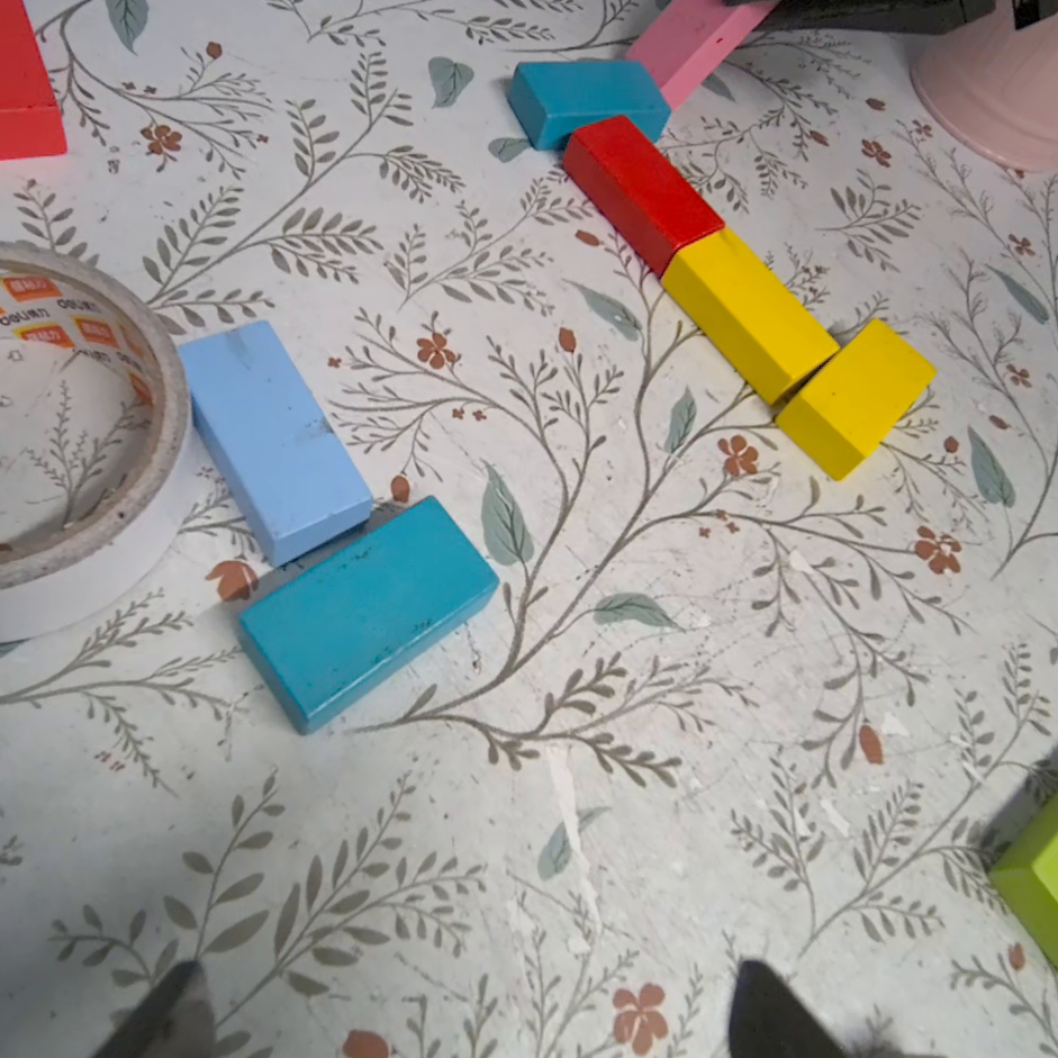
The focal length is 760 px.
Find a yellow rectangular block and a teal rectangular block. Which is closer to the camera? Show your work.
Yellow rectangular block: at (862, 392), depth ≈ 26.0 cm
Teal rectangular block: at (337, 632), depth ≈ 17.8 cm
Comparison: 17.8 < 26.0
Closer: teal rectangular block
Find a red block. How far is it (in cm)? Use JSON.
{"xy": [0, 102], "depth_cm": 22.0}
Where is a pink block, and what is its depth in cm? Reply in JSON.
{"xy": [697, 32], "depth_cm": 29.5}
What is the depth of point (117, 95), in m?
0.254
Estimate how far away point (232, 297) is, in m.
0.231
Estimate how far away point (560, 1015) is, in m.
0.169
